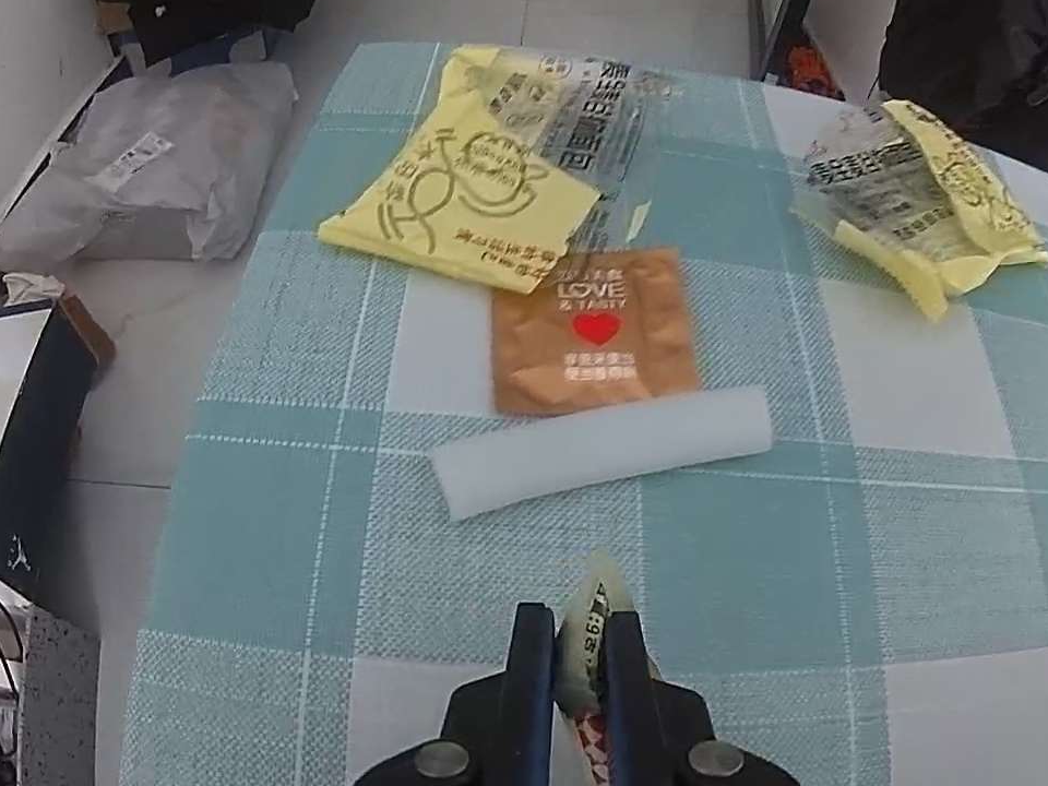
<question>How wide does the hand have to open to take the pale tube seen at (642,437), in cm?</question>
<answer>2.0 centimeters wide.</answer>
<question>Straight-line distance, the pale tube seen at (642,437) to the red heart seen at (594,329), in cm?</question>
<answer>Straight line: 4.2 centimeters.</answer>
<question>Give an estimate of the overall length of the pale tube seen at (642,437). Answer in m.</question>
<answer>Estimated 0.095 meters.</answer>
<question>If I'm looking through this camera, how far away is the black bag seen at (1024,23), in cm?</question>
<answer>Approximately 33.4 centimeters.</answer>
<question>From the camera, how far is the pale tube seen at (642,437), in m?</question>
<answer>It's about 0.186 meters away.</answer>
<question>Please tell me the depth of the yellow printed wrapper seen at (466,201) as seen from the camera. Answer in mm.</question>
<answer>Depth: 211 millimeters.</answer>
